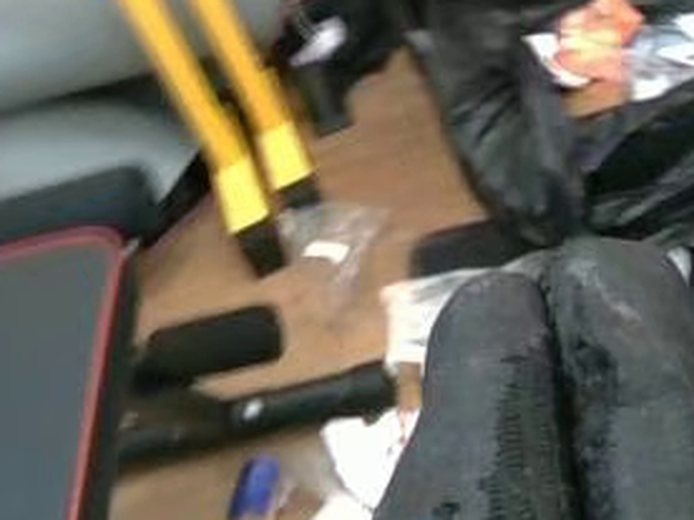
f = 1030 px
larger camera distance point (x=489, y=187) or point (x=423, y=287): Point (x=423, y=287).
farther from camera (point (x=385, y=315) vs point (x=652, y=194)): Point (x=385, y=315).
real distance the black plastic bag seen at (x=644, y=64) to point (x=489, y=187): 27 cm.
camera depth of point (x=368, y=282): 122 cm.
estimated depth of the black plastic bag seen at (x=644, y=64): 111 cm.
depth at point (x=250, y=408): 111 cm.
